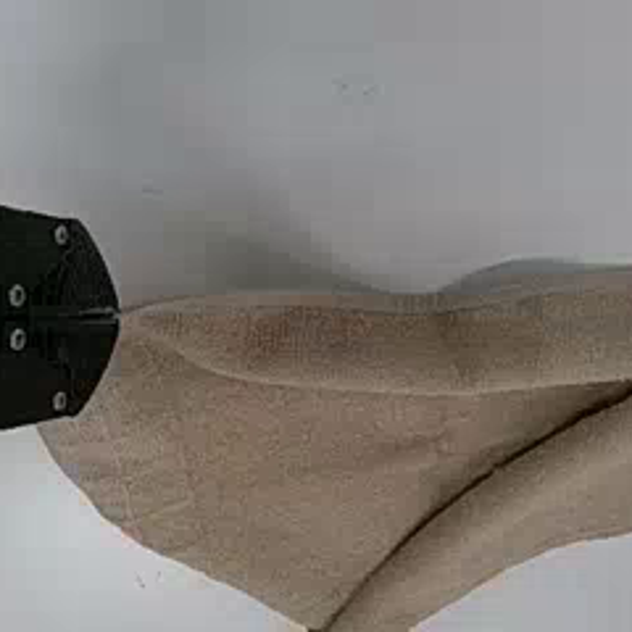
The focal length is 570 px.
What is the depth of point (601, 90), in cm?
29.5
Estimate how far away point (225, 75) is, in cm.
29.5
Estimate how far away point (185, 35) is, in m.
0.289
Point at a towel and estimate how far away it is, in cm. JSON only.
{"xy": [351, 446], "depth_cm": 29.8}
